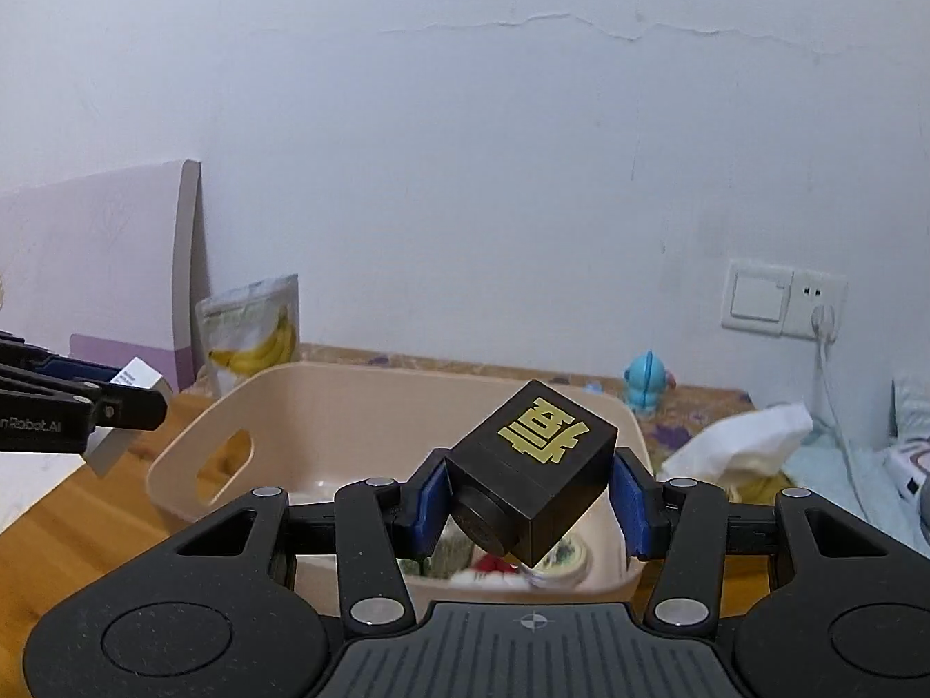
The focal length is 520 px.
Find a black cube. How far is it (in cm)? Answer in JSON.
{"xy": [535, 471], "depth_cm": 12.2}
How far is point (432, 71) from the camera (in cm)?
57.9
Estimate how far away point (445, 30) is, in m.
0.56
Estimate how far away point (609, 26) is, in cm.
53.3
